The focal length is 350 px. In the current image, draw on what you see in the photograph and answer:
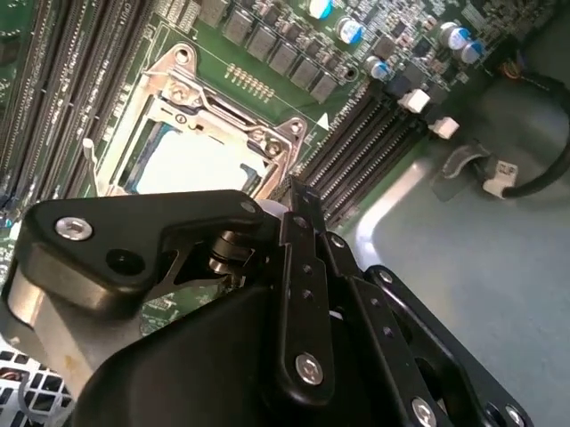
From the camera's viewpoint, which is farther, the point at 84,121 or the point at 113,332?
the point at 84,121

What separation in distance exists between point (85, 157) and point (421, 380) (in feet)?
0.520

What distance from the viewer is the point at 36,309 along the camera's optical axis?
6.6 cm

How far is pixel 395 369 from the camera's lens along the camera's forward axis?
7.2 cm

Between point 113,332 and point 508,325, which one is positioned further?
point 508,325

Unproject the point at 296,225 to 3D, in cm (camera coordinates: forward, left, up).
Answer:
(11.6, -0.4, -0.4)

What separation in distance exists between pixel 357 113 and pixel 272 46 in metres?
0.048

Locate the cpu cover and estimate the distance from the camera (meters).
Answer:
[227,110], 0.149 meters

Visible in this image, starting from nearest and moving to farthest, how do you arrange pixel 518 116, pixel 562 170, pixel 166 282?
pixel 166 282 → pixel 562 170 → pixel 518 116

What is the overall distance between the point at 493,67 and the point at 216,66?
11.9 centimetres

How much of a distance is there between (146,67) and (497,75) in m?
0.149

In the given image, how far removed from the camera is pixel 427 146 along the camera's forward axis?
0.173 m

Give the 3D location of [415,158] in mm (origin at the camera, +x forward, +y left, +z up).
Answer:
(178, -67, 27)

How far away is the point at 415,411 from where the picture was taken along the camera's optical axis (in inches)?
2.52

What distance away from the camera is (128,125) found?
0.152 m

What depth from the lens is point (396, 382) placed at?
0.224 feet

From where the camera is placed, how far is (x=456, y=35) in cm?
13.5

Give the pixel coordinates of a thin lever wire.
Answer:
(90, 156)

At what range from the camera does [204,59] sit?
0.140 m
